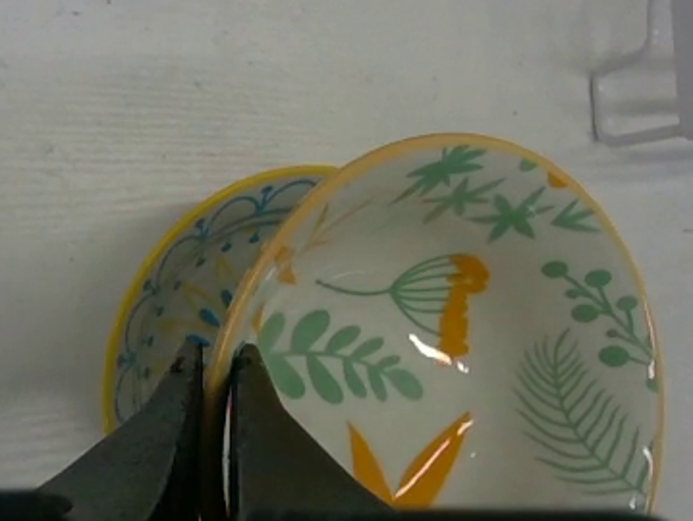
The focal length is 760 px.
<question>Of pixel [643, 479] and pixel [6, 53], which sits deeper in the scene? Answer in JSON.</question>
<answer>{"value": "pixel [6, 53]"}</answer>
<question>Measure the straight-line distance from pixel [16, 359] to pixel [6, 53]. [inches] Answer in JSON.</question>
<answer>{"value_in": 3.8}</answer>
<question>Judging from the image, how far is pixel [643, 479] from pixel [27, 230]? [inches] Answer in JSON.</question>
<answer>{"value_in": 7.3}</answer>
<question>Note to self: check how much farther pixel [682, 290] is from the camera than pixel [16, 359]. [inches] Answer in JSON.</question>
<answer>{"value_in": 5.3}</answer>
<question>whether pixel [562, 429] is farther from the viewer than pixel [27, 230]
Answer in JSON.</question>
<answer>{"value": false}</answer>
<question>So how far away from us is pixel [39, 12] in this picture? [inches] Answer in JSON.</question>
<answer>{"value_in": 9.0}</answer>
